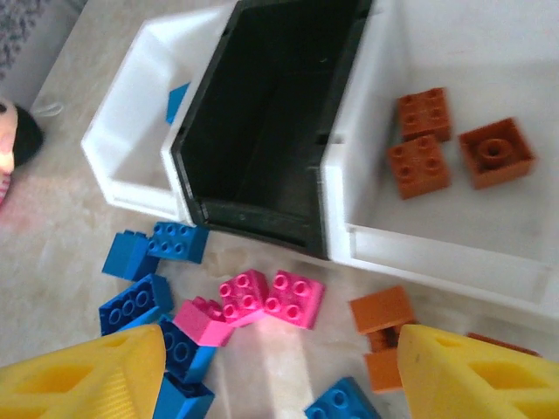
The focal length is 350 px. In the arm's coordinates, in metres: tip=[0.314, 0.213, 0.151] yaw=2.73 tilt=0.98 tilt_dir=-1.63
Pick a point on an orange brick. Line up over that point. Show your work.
Orange brick: pixel (385, 309)
Spot straight below the gripper: (376, 357)
Gap right in the picture ≈ 0.008 m
Gap up in the picture ≈ 0.024 m
Picture right, in the arm's axes = (cos(yaw), sin(yaw)) = (cos(2.73), sin(2.73)) = (-0.916, 0.400)
Picture up, in the arm's axes = (-sin(yaw), cos(yaw)) = (-0.400, -0.916)
Move = gap right * picture right + gap up * picture up = 0.008 * (-0.916, 0.400) + 0.024 * (-0.400, -0.916) = (-0.017, -0.019) m
New position = tip + move = (0.314, 0.213) + (-0.017, -0.019) = (0.297, 0.194) m
Length of the move = sqrt((-0.017)^2 + (-0.019)^2) = 0.025 m
Lined up already (within 0.02 m)? 0.025 >= 0.02, so no
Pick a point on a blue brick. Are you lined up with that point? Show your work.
Blue brick: pixel (128, 262)
Spot straight below the gripper: (376, 357)
Gap right in the picture ≈ -0.200 m
Gap up in the picture ≈ 0.082 m
Picture right, in the arm's axes = (cos(yaw), sin(yaw)) = (cos(2.73), sin(2.73)) = (-0.916, 0.400)
Picture up, in the arm's axes = (-sin(yaw), cos(yaw)) = (-0.400, -0.916)
Move = gap right * picture right + gap up * picture up = -0.200 * (-0.916, 0.400) + 0.082 * (-0.400, -0.916) = (0.150, -0.155) m
New position = tip + move = (0.314, 0.213) + (0.150, -0.155) = (0.464, 0.058) m
Length of the move = sqrt(0.150^2 + (-0.155)^2) = 0.216 m
Lined up (within 0.02 m)? 0.216 >= 0.02, so no
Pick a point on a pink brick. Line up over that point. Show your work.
Pink brick: pixel (293, 301)
Spot straight below the gripper: (376, 357)
Gap right in the picture ≈ -0.052 m
Gap up in the picture ≈ 0.037 m
Picture right, in the arm's axes = (cos(yaw), sin(yaw)) = (cos(2.73), sin(2.73)) = (-0.916, 0.400)
Picture up, in the arm's axes = (-sin(yaw), cos(yaw)) = (-0.400, -0.916)
Move = gap right * picture right + gap up * picture up = -0.052 * (-0.916, 0.400) + 0.037 * (-0.400, -0.916) = (0.033, -0.055) m
New position = tip + move = (0.314, 0.213) + (0.033, -0.055) = (0.347, 0.158) m
Length of the move = sqrt(0.033^2 + (-0.055)^2) = 0.064 m
Lined up already (within 0.02 m)? 0.064 >= 0.02, so no
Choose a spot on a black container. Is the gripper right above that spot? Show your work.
Black container: pixel (249, 146)
Spot straight below the gripper: (376, 357)
Gap right in the picture ≈ -0.092 m
Gap up in the picture ≈ 0.177 m
Picture right, in the arm's axes = (cos(yaw), sin(yaw)) = (cos(2.73), sin(2.73)) = (-0.916, 0.400)
Picture up, in the arm's axes = (-sin(yaw), cos(yaw)) = (-0.400, -0.916)
Move = gap right * picture right + gap up * picture up = -0.092 * (-0.916, 0.400) + 0.177 * (-0.400, -0.916) = (0.013, -0.199) m
New position = tip + move = (0.314, 0.213) + (0.013, -0.199) = (0.327, 0.014) m
Length of the move = sqrt(0.013^2 + (-0.199)^2) = 0.199 m
Lined up (within 0.02 m)? 0.199 >= 0.02, so no
